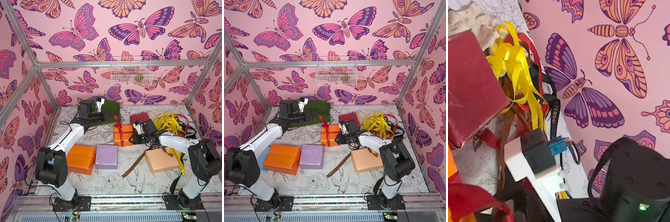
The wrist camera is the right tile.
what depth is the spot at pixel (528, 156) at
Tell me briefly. I'd estimate 24.4 centimeters.
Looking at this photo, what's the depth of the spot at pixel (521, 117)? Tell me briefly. It's 51.9 centimeters away.
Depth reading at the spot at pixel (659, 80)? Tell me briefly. Estimated at 70.5 centimeters.
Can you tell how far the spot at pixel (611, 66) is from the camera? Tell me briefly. 73.7 centimeters or so.
